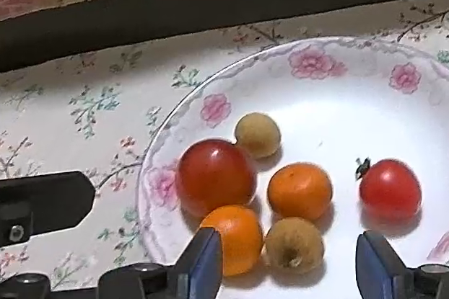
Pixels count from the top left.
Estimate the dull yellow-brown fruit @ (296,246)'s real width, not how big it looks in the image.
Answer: approximately 0.026 m
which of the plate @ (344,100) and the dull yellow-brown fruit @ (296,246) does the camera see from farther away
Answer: the plate
